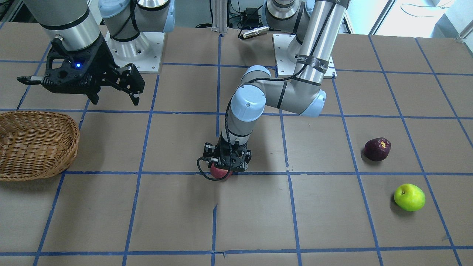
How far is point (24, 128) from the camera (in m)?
0.877
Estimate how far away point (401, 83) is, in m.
1.091
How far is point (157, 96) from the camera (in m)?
0.995
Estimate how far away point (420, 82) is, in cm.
109.6
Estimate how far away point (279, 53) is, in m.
1.133
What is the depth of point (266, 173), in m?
0.861
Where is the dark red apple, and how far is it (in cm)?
(375, 149), 85.0 cm
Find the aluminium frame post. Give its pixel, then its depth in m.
(218, 7), 1.090 m
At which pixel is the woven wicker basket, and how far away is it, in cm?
(34, 145), 85.4 cm
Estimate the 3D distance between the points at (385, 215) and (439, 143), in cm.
38.4
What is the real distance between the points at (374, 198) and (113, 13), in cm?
107.6
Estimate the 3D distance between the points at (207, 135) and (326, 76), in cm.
56.7
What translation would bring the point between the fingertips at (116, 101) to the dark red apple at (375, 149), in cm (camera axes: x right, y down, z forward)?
72.9, 12.4, 27.2
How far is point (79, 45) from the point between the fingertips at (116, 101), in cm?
18.3
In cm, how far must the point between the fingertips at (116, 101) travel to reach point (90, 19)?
20.6
